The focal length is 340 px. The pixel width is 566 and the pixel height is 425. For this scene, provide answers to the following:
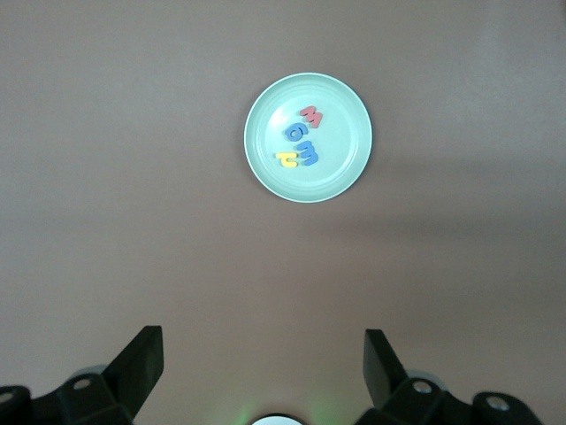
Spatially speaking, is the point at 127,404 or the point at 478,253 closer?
the point at 127,404

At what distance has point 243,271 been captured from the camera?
2.039ft

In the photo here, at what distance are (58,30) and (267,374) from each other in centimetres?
69.7

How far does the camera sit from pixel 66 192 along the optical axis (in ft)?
1.97

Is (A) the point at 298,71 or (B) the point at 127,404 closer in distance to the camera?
(B) the point at 127,404

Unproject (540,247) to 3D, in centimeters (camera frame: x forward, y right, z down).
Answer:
(58.8, 44.2, 5.4)

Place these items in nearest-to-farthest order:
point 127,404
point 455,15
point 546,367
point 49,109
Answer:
point 127,404, point 455,15, point 49,109, point 546,367

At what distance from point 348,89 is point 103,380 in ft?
1.63

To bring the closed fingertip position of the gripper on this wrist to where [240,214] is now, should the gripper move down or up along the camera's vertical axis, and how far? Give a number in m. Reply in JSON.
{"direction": "up", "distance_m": 0.065}

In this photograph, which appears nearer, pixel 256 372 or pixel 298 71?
pixel 298 71

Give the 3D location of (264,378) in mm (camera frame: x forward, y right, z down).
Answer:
(673, -41, 320)

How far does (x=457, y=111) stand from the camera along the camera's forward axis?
538mm

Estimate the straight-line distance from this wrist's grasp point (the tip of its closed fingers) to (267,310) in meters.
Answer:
0.49

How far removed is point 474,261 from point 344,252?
0.23 meters

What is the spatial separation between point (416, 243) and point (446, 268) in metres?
0.07

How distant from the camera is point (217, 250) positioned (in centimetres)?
61.4

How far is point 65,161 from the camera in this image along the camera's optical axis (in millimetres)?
587

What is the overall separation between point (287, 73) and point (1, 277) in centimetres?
65.1

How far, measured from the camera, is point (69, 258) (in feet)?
2.07

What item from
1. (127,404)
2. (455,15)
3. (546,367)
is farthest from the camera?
(546,367)

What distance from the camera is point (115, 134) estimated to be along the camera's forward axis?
571 millimetres

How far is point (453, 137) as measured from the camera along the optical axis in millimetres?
549

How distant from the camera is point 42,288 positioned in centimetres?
64.9

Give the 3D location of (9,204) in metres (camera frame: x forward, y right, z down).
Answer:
(0.610, -0.496, -0.022)

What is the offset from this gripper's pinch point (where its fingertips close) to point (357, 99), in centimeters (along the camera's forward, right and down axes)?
(35.4, 11.9, -23.9)

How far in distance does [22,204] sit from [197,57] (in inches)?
16.17

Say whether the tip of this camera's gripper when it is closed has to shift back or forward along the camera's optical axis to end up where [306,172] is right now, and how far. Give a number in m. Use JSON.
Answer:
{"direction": "forward", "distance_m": 0.404}
